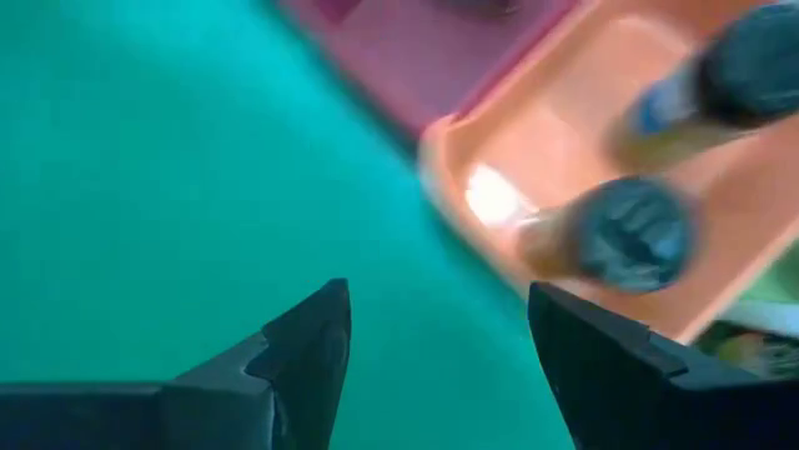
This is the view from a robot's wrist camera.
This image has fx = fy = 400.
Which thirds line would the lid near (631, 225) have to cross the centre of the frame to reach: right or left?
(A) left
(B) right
A
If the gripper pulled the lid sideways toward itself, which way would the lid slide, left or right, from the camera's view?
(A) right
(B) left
B
